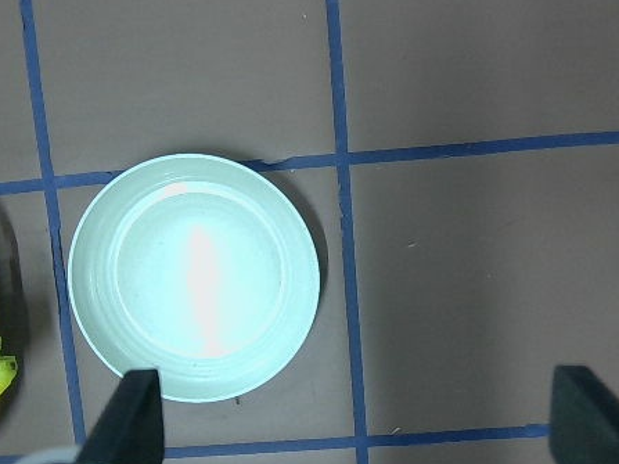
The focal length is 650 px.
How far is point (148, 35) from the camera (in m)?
0.50
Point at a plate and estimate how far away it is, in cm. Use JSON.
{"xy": [194, 266], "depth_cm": 52.2}
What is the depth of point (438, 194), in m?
0.51
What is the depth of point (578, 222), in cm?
51.2
